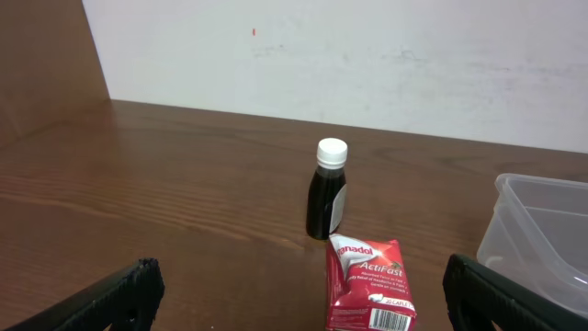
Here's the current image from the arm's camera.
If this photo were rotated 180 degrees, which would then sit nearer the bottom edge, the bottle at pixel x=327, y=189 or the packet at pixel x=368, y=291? the bottle
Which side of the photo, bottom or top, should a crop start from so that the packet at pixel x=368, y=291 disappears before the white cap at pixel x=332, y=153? bottom
